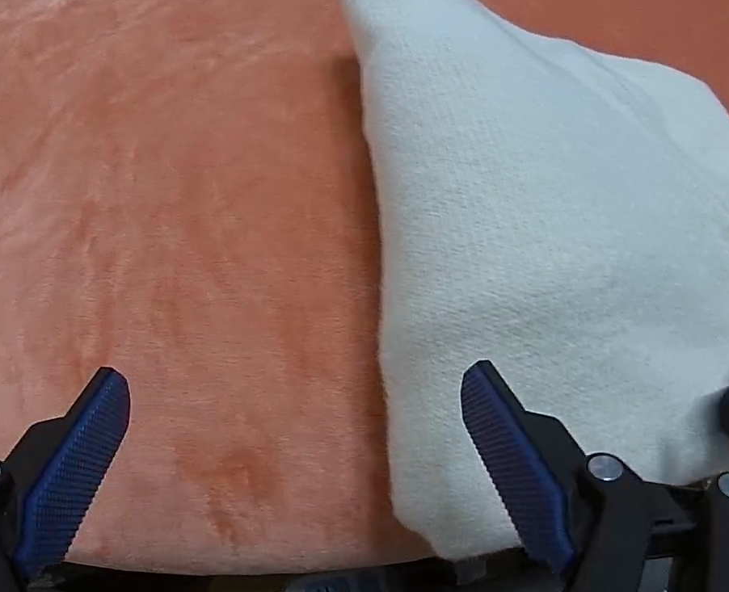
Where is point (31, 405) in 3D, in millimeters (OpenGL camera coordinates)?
(-153, -57, -193)

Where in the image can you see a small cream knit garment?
(560,224)

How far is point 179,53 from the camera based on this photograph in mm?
287

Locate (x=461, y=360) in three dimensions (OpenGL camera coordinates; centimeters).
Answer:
(3.5, -2.3, -17.6)

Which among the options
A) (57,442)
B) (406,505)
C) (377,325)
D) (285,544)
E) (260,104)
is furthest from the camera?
(260,104)

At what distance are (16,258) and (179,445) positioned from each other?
0.131 meters

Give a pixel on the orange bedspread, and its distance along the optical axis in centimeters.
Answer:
(100, 128), 25.4 centimeters

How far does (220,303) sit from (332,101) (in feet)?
0.469

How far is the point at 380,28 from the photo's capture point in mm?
221

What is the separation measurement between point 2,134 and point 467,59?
11.01 inches

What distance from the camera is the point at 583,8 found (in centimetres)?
38.7

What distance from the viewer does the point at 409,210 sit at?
0.652 ft

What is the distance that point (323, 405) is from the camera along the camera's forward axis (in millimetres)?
219

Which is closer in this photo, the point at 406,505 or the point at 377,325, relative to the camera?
the point at 406,505

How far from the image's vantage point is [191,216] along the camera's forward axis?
9.49 inches

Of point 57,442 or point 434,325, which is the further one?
point 434,325

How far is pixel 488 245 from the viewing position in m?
0.180

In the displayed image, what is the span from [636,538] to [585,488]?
0.053 ft

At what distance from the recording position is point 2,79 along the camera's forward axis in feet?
0.852
